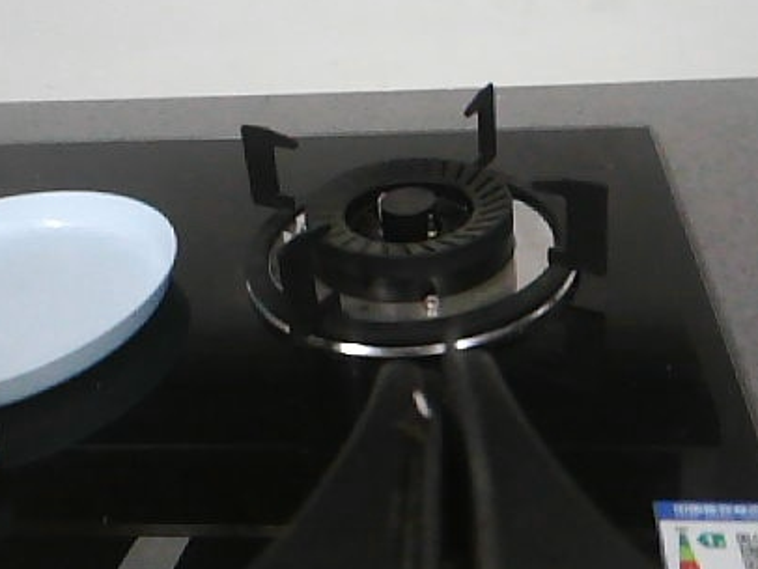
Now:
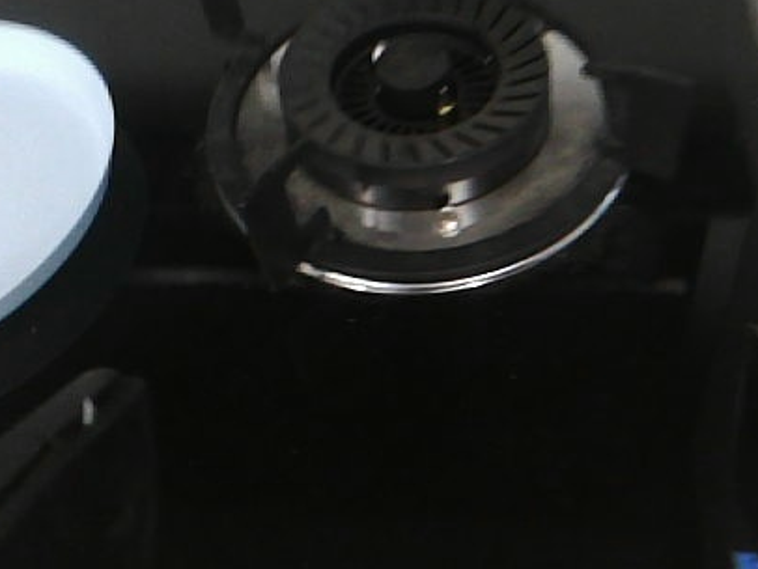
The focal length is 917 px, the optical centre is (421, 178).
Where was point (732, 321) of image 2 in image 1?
[655, 369]
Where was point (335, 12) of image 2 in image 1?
[349, 177]
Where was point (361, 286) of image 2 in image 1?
[361, 351]
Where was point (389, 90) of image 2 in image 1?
[388, 217]
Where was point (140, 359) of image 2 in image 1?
[186, 400]
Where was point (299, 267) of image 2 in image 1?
[314, 340]
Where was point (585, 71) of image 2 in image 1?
[534, 191]
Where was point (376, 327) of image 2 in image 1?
[375, 377]
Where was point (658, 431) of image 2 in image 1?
[597, 435]
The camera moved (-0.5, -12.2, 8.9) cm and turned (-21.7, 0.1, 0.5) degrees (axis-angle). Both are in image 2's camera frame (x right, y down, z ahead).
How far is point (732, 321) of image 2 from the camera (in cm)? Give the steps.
Same point in image 1: (655, 369)
Lens distortion: small
With the camera's turn undone = (655, 369) rotated by (21.7, -0.1, -0.5) degrees = (652, 15)
Disparity in y = 15 - 321 = -306 px
Pixels from centre = 15 - 178 = -163 px
Depth = (focal length * move down - pixels from centre * move ahead) / disparity = (917 * (-12.2) - (-163) * 8.9) / (-306) = (-11187.4 - (-1450.7)) / (-306) = -9736.7 / (-306) = 31.8 cm
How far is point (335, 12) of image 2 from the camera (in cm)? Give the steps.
Same point in image 1: (349, 177)
Lens distortion: small
With the camera's turn undone = (349, 177) rotated by (21.7, -0.1, -0.5) degrees = (340, -187)
Disparity in y = -187 - 12 = -199 px
Pixels from centre = -187 - 178 = -365 px
Depth = (focal length * move down - pixels from centre * move ahead) / disparity = (917 * (-12.2) - (-365) * 8.9) / (-199) = (-11187.4 - (-3248.5)) / (-199) = -7938.9 / (-199) = 39.9 cm
